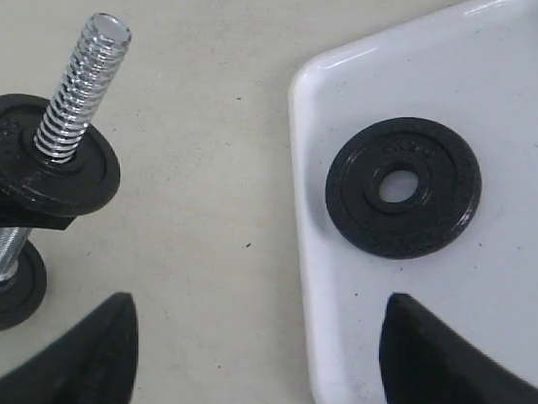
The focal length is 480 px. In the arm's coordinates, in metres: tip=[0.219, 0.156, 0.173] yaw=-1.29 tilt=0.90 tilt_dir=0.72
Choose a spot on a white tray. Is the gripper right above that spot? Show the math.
White tray: pixel (484, 66)
Spot straight below the gripper: (409, 381)
Offset right in the picture ~ 0.070 m
Offset up in the picture ~ 0.191 m
Picture right, in the arm's axes = (cos(yaw), sin(yaw)) = (cos(-1.29), sin(-1.29)) = (0.277, -0.961)
Picture up, in the arm's axes = (-sin(yaw), cos(yaw)) = (0.961, 0.277)
Move = offset right * picture right + offset up * picture up = 0.070 * (0.277, -0.961) + 0.191 * (0.961, 0.277) = (0.203, -0.014) m
Target = tip + move = (0.219, 0.156) + (0.203, -0.014) = (0.422, 0.142) m
Length of the move = sqrt(0.203**2 + (-0.014)**2) = 0.203 m
Lined up (within 0.02 m)? 0.203 >= 0.02, so no
